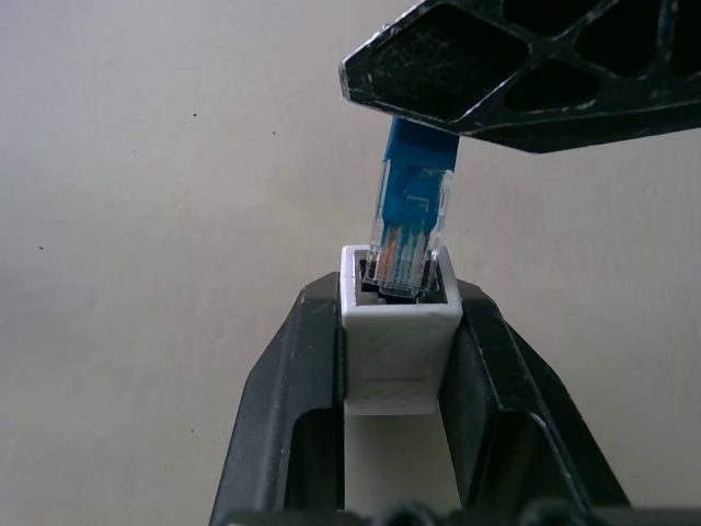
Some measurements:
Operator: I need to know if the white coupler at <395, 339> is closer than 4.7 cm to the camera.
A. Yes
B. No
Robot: B.
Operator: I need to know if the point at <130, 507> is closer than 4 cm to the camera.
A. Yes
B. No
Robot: B.
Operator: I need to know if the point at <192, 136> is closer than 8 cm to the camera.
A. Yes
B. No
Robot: B.
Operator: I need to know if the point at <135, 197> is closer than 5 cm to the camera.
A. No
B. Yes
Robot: A.
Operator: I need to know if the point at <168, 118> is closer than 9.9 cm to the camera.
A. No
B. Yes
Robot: A.
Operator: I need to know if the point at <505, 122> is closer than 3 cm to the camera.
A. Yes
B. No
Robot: B.
